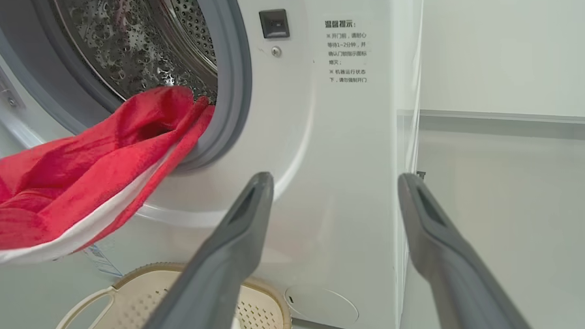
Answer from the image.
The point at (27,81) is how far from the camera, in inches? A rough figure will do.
16 in.
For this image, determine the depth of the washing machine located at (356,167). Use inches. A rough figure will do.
11 in.
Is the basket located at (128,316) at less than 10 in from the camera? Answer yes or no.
No.
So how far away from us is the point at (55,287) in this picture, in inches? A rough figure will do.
26 in.
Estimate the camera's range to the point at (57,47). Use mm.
416 mm.
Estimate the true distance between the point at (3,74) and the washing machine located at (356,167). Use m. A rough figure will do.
0.43 m.
